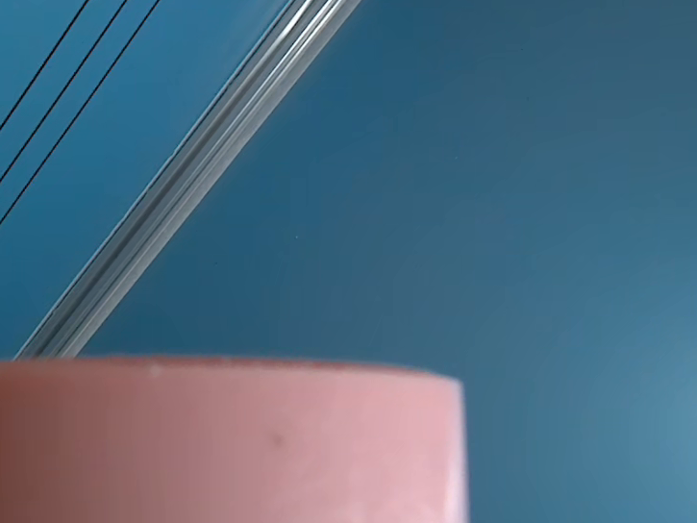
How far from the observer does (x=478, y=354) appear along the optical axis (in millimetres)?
715

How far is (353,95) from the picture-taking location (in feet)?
2.515

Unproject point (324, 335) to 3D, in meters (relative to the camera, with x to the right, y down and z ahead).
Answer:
(-0.031, 0.078, 0.733)

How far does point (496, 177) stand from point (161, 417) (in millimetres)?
707

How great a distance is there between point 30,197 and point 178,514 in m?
0.592

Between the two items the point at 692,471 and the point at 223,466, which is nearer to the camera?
the point at 223,466

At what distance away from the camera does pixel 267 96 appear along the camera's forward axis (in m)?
0.758

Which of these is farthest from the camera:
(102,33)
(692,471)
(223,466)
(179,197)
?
(179,197)

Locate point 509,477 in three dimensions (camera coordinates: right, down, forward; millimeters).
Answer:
(155, 207, 694)

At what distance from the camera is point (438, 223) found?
739mm

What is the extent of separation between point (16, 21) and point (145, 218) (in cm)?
31.8

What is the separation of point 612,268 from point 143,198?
19.22 inches

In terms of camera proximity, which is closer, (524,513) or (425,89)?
(524,513)

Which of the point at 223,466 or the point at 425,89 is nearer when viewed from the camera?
the point at 223,466

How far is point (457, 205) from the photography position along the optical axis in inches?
29.09

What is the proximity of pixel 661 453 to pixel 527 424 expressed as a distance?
0.114m

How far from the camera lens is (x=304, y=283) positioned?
74.4 centimetres

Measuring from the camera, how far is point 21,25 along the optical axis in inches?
17.64

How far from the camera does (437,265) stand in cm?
73.2

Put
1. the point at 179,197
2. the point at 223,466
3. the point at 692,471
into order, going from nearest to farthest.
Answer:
the point at 223,466
the point at 692,471
the point at 179,197

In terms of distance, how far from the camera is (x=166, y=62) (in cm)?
62.1

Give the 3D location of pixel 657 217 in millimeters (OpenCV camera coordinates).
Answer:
(276, -31, 718)
